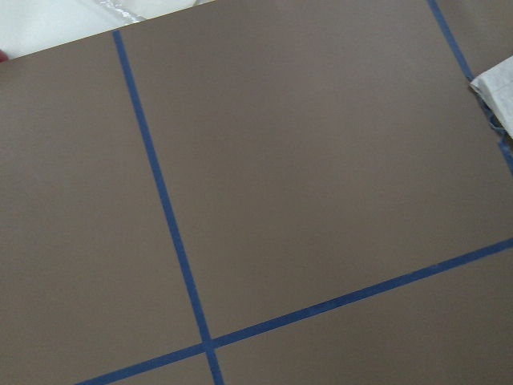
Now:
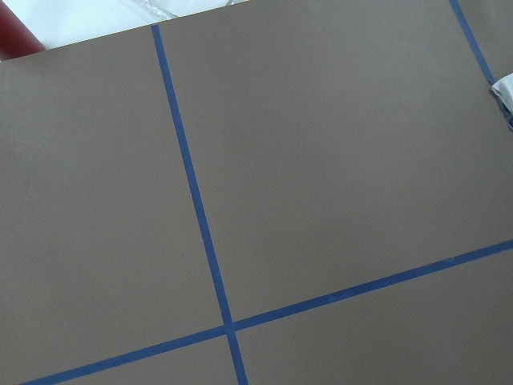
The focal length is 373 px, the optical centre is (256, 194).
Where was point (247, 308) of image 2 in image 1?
[227, 324]
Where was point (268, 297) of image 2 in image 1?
[250, 312]
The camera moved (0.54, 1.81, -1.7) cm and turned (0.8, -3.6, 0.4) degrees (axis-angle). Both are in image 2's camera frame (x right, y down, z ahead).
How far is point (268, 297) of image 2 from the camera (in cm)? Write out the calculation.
In image 1: (250, 312)
Lens distortion: small
Corrected for the turn = (250, 312) rotated by (-0.8, 3.6, -0.4) degrees = (274, 318)
Parallax in y = 318 - 297 = 21 px
Pixels from centre = 318 - 194 = 124 px
Depth = (focal length * move down - pixels from centre * move ahead) / parallax = (373 * 1.81 - 124 * (-1.7)) / 21 = (675.13 - (-210.8)) / 21 = 885.93 / 21 = 42.2 cm
